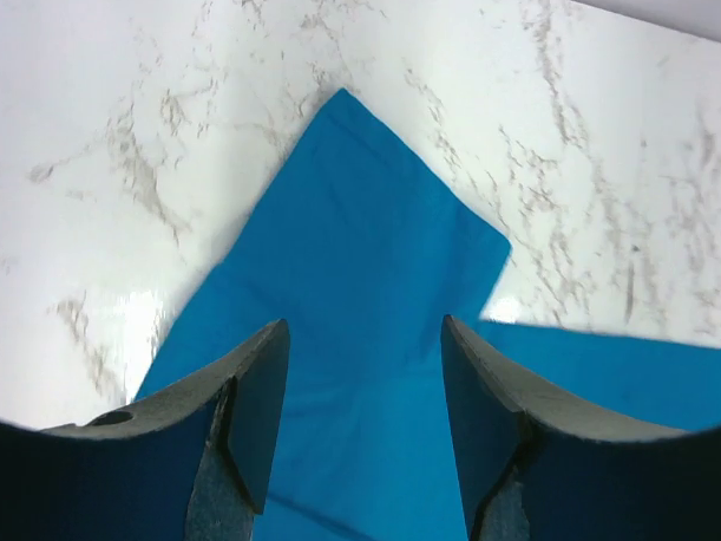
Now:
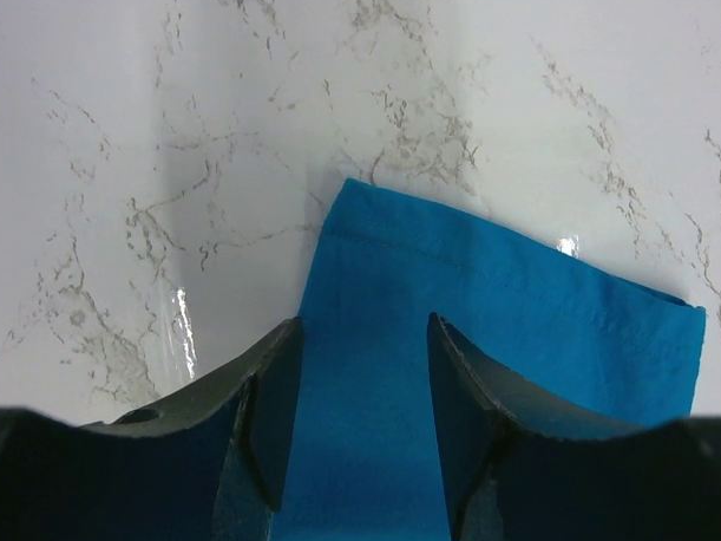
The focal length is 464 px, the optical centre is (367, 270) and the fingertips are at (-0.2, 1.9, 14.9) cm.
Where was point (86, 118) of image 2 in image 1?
[153, 43]
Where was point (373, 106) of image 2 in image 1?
[306, 70]
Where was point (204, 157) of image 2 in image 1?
[210, 77]
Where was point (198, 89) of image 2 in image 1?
[214, 41]
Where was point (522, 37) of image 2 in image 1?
[394, 51]
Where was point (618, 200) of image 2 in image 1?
[444, 153]
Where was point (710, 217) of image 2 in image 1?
[501, 177]
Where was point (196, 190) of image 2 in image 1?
[203, 93]
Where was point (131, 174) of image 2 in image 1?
[170, 76]
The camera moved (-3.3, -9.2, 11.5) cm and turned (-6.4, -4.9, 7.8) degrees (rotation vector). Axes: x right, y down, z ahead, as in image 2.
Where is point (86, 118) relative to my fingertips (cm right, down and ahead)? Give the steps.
Same point in image 1: (153, 43)
Lens distortion: small
Corrected for the turn = (153, 43) rotated by (6.4, 4.9, -7.8) degrees = (156, 16)
Parallax in y = 16 − 118 = -102 px
Pixels from centre = 16 − 270 = -254 px
Depth = (focal length × move down − pixels from centre × move ahead) ÷ parallax = (464 × (-9.2) − (-254) × 11.5) ÷ (-102) = (-4268.8 − (-2921)) ÷ (-102) = -1347.8 ÷ (-102) = 13.2 cm
Right of the camera = (x − centre x) × depth ÷ focal length = (86 − 367) × 13.2 ÷ 464 = -8.0 cm
Down from the camera = (y − centre y) × depth ÷ focal length = (118 − 270) × 13.2 ÷ 464 = -4.3 cm
Offset = (right, down, depth) − fingertips = (-8.0, -4.3, 13.2) − (-0.2, 1.9, 14.9) = (-7.8, -6.2, -1.7) cm
Between the fingers? no
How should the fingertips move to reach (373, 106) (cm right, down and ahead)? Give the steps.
Same point in image 1: (306, 70)
Lens distortion: small
Corrected for the turn = (306, 70) rotated by (6.4, 4.9, -7.8) degrees = (312, 16)
Parallax in y = 16 − 106 = -90 px
Pixels from centre = 16 − 270 = -254 px
Depth = (focal length × move down − pixels from centre × move ahead) ÷ parallax = (464 × (-9.2) − (-254) × 11.5) ÷ (-90) = (-4268.8 − (-2921)) ÷ (-90) = -1347.8 ÷ (-90) = 15.0 cm
Right of the camera = (x − centre x) × depth ÷ focal length = (373 − 367) × 15.0 ÷ 464 = 0.2 cm
Down from the camera = (y − centre y) × depth ÷ focal length = (106 − 270) × 15.0 ÷ 464 = -5.3 cm
Offset = (right, down, depth) − fingertips = (0.2, -5.3, 15.0) − (-0.2, 1.9, 14.9) = (0.4, -7.2, 0.1) cm
Between the fingers? no
